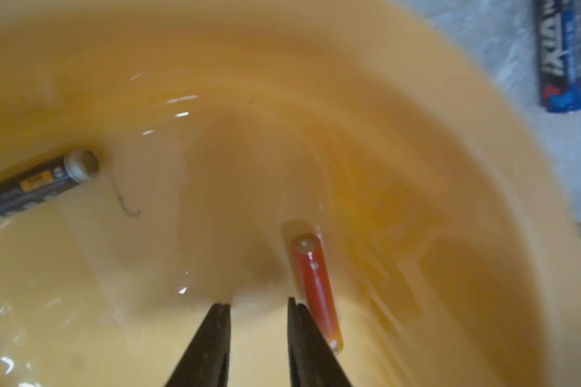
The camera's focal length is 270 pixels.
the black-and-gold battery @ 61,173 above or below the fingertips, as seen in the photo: Above
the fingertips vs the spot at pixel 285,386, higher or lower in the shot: Higher
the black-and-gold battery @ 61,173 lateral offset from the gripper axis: Left 5.5 centimeters
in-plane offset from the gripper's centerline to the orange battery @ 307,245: Right 1.4 centimeters, up 2.6 centimeters
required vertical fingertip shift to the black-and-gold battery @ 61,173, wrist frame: Up 5.1 centimeters
